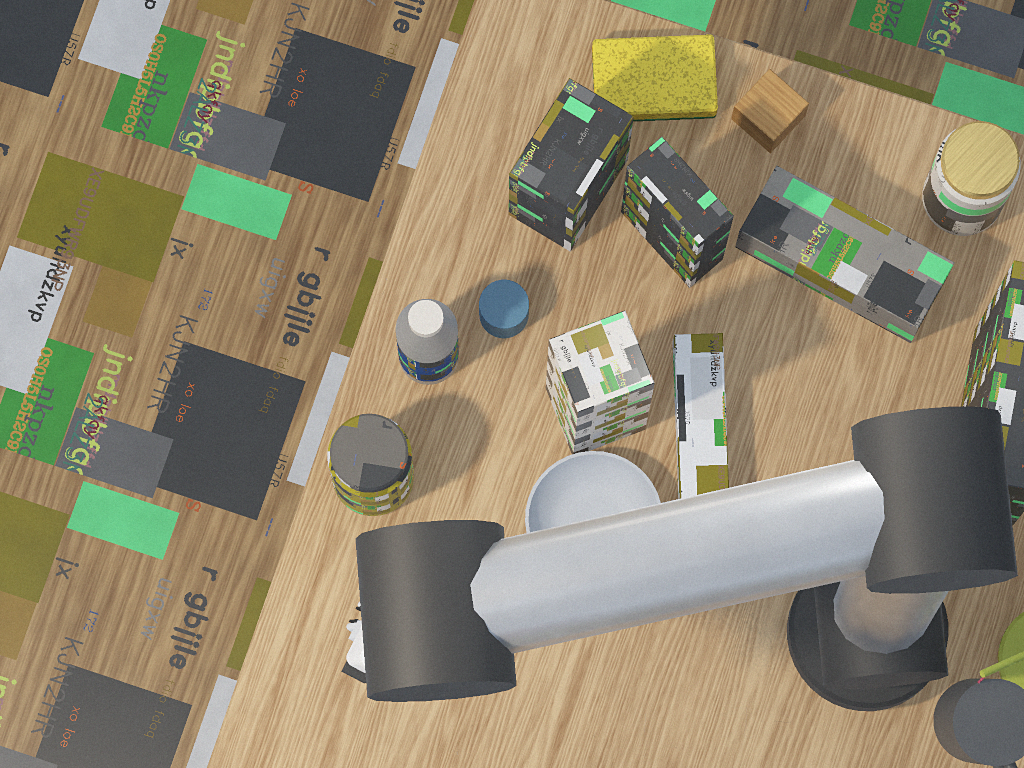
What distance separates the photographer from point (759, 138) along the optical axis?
3.70 m

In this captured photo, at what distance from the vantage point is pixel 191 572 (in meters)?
4.41

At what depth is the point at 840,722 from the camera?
3621 mm

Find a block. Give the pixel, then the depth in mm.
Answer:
(770, 110), 3675 mm

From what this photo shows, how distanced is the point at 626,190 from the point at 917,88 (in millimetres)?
973

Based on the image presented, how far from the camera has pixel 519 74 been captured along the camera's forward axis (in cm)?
373.0

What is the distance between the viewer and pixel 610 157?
357.2cm

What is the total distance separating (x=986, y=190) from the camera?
140.16 inches

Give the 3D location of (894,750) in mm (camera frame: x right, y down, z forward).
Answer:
(336, 321, 3617)

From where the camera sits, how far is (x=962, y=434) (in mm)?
2870

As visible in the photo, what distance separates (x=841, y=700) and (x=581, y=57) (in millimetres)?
630

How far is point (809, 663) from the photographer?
3.60 metres

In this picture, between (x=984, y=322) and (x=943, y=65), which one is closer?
(x=984, y=322)

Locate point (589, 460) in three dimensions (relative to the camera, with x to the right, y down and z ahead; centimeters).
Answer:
(6.8, 6.8, 363.9)

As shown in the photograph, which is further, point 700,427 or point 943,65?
point 943,65

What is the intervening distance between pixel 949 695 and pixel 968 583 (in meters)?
0.56

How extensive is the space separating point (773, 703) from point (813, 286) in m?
0.37
